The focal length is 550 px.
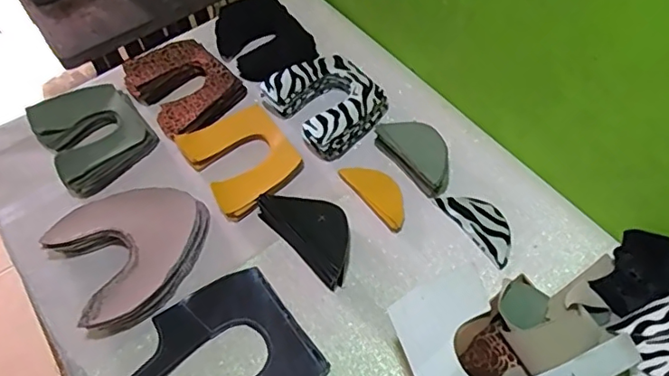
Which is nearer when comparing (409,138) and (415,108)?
(409,138)

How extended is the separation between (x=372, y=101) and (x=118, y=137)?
355 millimetres

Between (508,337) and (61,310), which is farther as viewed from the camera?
(61,310)

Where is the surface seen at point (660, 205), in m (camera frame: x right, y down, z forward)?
(0.340, 0.018, 0.577)

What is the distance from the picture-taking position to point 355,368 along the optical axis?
0.60 metres

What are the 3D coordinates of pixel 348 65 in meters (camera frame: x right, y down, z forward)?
(0.021, -0.179, 0.809)

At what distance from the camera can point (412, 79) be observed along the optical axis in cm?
86.2

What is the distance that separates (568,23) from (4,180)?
756 mm

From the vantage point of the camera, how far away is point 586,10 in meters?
0.55

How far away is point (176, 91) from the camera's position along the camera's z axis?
33.90 inches

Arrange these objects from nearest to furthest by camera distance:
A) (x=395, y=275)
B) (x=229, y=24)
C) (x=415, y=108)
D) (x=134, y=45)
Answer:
(x=395, y=275) → (x=415, y=108) → (x=229, y=24) → (x=134, y=45)

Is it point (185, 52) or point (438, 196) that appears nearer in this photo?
point (438, 196)

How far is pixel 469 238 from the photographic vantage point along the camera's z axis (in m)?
0.67

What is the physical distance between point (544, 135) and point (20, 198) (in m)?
0.70

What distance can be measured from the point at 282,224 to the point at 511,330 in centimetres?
30.0

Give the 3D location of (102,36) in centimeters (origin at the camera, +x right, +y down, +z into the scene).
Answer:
(-42.1, -27.5, 100.7)

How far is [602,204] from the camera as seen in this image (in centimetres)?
65.3

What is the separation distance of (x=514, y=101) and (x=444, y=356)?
1.196 feet

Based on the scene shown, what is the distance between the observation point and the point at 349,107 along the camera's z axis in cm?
75.1

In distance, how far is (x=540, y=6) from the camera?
0.60 meters

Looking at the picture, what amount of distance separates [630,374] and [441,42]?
0.46 meters

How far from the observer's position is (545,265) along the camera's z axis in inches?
25.20

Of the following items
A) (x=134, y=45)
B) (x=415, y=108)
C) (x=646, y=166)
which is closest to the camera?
(x=646, y=166)
